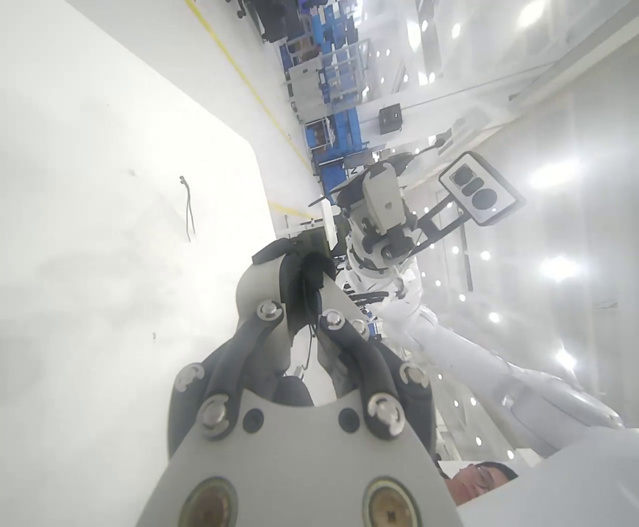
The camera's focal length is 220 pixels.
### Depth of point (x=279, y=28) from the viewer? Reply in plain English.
Point (x=279, y=28) sits 330.0 centimetres from the camera.

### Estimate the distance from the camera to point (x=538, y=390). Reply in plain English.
The scene depth at point (x=538, y=390) is 37.3 centimetres.

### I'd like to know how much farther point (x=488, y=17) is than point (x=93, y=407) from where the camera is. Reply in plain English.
How much farther point (x=488, y=17) is than point (x=93, y=407) from the camera: 352.8 centimetres.

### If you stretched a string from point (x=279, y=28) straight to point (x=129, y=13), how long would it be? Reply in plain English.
The direct distance between point (x=279, y=28) and point (x=129, y=13) works out to 308.3 centimetres.

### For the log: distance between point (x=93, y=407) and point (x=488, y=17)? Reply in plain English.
The distance separating point (x=93, y=407) and point (x=488, y=17) is roughly 639.4 centimetres.

